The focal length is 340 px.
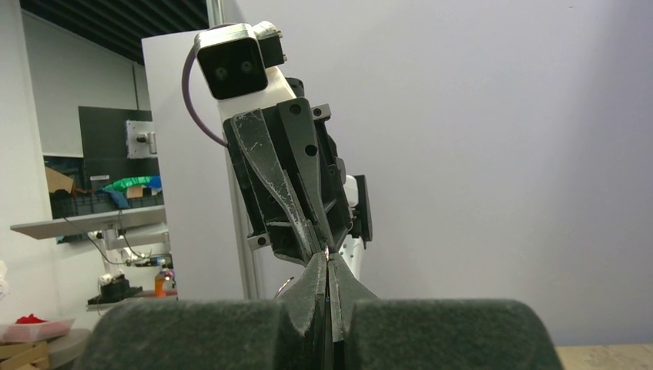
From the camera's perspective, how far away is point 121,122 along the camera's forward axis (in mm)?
1089

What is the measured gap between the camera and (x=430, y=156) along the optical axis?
744 mm

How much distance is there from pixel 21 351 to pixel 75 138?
6.661ft

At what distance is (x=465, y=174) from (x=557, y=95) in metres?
0.247

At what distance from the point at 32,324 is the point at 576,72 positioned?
3211 mm

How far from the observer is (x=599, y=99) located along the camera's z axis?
0.683 metres

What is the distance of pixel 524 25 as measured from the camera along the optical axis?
2.287 ft

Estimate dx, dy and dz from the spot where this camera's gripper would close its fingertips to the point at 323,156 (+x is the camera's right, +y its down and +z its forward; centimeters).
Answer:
(-0.4, -5.9, 9.4)

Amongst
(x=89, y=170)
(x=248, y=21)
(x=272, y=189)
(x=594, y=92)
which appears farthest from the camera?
(x=89, y=170)

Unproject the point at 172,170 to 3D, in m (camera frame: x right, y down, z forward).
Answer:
(-0.497, -0.056, 1.032)

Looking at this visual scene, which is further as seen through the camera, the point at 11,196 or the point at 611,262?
the point at 11,196

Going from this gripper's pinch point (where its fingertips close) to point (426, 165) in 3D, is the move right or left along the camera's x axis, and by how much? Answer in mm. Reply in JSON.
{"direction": "right", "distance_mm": 214}

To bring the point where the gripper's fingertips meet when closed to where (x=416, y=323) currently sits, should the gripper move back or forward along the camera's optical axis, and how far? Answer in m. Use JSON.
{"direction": "back", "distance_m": 0.113}

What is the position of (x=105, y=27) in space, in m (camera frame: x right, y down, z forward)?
(-2.361, -1.681, 3.440)

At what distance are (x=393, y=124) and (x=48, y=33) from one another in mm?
3959

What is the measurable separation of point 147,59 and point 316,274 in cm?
118.9

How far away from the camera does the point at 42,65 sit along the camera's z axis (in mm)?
3055

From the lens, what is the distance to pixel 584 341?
71.2 cm

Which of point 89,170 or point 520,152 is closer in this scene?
point 520,152

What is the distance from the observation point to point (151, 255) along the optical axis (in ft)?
4.835

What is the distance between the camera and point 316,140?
224mm

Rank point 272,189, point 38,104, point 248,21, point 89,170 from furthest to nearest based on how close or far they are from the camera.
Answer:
point 38,104 > point 89,170 > point 248,21 > point 272,189

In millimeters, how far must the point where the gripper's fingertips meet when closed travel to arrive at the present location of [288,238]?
88

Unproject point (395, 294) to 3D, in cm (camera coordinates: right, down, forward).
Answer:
(14.6, 24.4, 77.5)

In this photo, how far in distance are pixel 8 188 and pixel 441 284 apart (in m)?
3.143

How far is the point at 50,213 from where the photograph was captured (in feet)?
8.866

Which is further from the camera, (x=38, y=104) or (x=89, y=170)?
(x=38, y=104)
